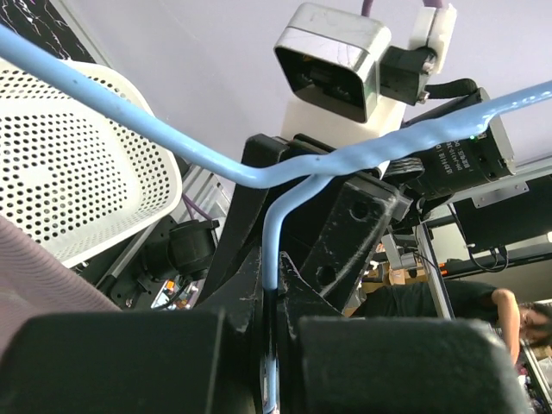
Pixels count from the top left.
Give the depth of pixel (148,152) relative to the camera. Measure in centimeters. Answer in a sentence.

I'd say 57.8 cm.

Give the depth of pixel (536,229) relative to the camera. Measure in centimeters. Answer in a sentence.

I'd say 74.3 cm.

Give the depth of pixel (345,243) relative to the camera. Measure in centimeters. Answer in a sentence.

I'd say 15.1 cm.

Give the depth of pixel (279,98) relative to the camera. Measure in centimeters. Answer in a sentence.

I'd say 69.0 cm.

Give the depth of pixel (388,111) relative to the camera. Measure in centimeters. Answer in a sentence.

I'd say 15.7 cm.

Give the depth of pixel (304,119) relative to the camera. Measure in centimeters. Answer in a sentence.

I'd say 18.1 cm.

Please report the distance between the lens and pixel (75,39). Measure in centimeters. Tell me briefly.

58.2 cm or so.

